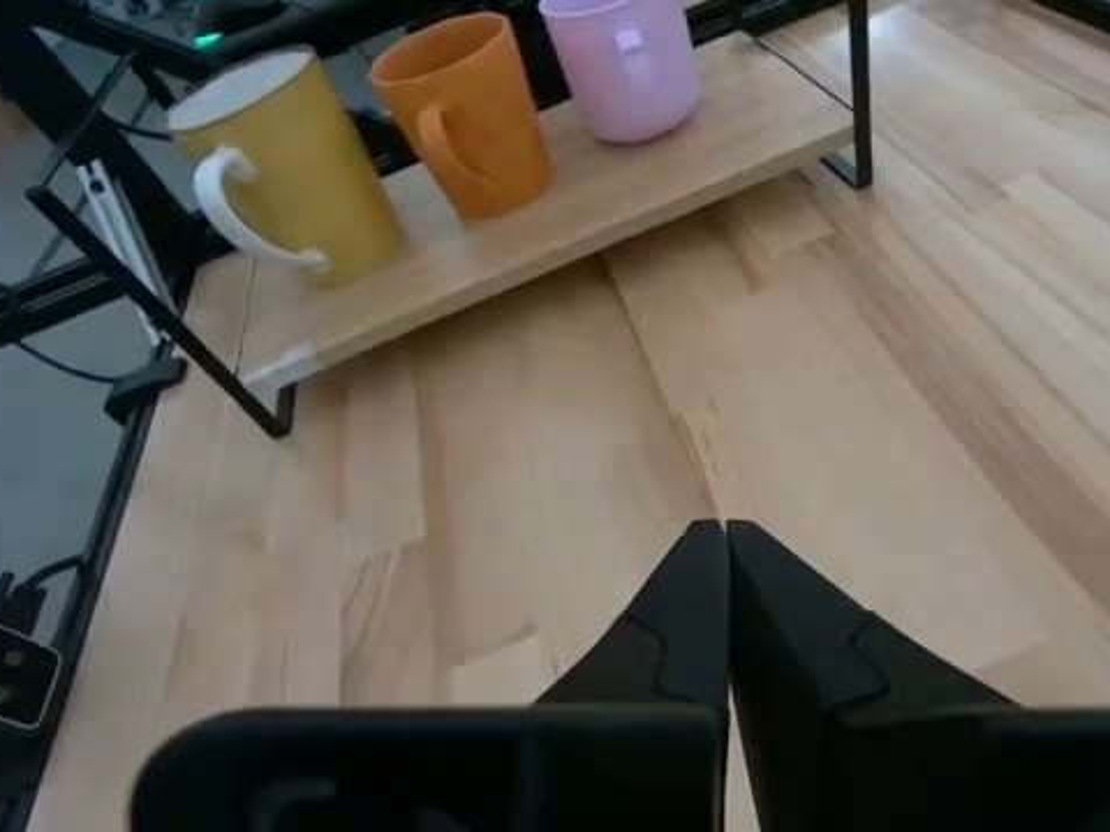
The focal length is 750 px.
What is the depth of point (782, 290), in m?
0.433
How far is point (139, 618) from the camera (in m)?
0.396
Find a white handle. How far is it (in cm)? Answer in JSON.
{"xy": [230, 160], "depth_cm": 39.8}
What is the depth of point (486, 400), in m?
0.438
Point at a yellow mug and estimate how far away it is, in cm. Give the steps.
Pixel: (290, 195)
Edge pixels: (207, 216), (360, 139)
Size in the image = √((360 − 207)² + (216 − 139)²) = 171 px
Real size ≈ 9.8 cm
Depth = focal length × real size / size in the image = 750 × 9.8 / 171 = 43.0 cm
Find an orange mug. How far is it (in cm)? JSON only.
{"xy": [449, 82], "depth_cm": 41.1}
